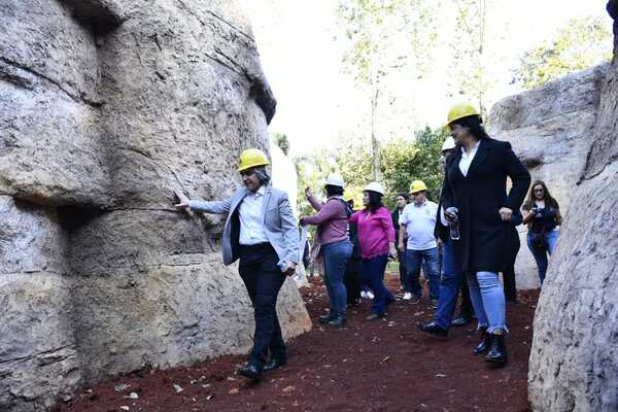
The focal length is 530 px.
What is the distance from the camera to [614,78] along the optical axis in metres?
4.00

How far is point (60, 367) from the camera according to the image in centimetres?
456

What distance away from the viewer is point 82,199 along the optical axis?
509cm

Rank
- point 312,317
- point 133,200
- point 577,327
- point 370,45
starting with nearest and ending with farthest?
point 577,327, point 133,200, point 312,317, point 370,45

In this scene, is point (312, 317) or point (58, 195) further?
point (312, 317)

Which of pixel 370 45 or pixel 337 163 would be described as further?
pixel 337 163

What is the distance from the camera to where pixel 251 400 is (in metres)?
4.32

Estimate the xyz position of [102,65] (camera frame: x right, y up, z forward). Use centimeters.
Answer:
(-219, 149, 563)

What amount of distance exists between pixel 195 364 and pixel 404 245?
14.8ft

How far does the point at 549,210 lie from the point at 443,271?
2.85m

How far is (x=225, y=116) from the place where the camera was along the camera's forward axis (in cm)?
637

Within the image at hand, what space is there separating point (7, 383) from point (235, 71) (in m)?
4.29

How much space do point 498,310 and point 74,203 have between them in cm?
393

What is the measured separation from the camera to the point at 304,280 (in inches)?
486

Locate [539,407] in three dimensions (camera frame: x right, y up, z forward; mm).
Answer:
(1340, -1172, 3084)

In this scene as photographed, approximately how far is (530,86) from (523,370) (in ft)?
71.5

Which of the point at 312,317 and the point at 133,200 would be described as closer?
the point at 133,200

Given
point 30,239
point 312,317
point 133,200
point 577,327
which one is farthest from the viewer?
point 312,317

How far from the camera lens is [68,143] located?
16.3 ft

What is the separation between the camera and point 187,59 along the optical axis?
5.96 metres

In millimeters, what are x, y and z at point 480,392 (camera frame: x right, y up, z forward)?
(1229, -1340, 3799)

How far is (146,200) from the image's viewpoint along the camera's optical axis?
18.2 feet

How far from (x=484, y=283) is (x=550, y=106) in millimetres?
6256
